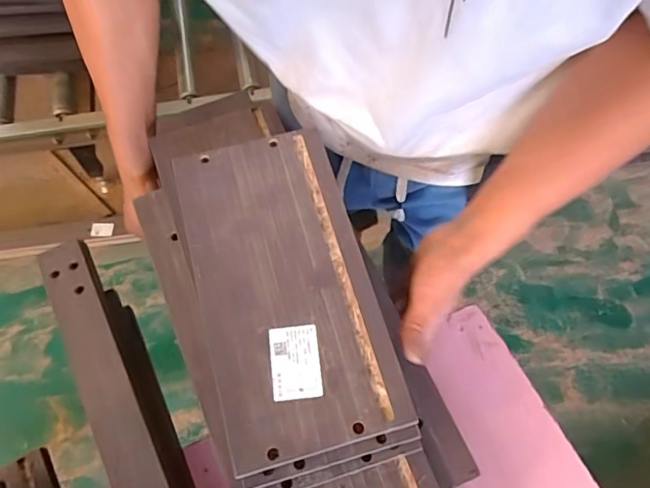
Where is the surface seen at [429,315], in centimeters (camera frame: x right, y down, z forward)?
(9.3, 6.4, 44.5)

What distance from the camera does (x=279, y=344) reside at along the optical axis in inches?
16.64

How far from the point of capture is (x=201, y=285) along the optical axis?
44.9cm

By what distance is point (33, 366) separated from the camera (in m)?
1.316

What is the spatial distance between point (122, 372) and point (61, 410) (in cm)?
91.7

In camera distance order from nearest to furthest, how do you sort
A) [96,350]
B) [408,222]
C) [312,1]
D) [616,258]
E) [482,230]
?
[312,1]
[482,230]
[96,350]
[408,222]
[616,258]

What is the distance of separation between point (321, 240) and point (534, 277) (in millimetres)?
1119

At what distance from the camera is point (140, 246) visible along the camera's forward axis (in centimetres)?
148.3

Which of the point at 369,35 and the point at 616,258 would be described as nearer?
the point at 369,35

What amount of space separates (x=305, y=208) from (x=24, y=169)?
1495mm

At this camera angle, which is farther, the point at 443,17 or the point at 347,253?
the point at 347,253

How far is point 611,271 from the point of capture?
1406 mm

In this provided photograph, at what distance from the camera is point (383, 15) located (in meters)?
0.321

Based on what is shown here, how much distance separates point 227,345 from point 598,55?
0.380m

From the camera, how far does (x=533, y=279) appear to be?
1410mm

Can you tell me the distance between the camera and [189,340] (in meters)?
0.498

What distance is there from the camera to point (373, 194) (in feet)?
2.342

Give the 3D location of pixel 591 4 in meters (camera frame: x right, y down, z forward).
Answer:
(0.128, -0.115, 0.246)

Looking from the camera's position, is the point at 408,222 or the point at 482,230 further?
the point at 408,222

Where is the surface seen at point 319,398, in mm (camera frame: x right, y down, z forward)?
(-5, 126, 405)

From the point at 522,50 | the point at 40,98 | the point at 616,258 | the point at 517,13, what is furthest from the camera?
the point at 40,98

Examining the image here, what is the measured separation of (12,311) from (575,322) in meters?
1.560

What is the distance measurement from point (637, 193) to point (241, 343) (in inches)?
60.05
